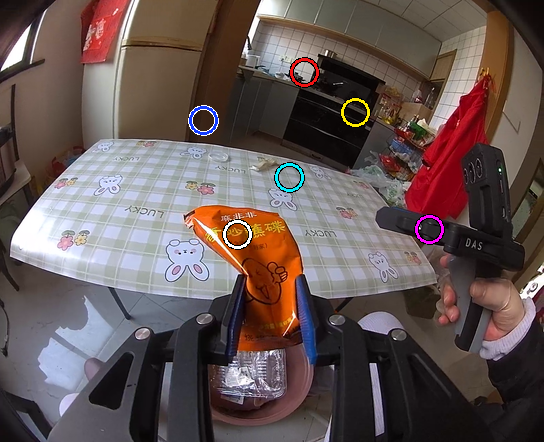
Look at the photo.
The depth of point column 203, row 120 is 108.8 cm.
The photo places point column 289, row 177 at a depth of 68.9 cm.
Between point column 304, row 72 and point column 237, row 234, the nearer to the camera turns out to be point column 237, row 234.
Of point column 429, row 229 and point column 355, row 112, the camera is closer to point column 429, row 229.
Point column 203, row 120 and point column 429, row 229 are 126.3 cm apart.
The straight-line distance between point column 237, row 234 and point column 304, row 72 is 298.8 cm.
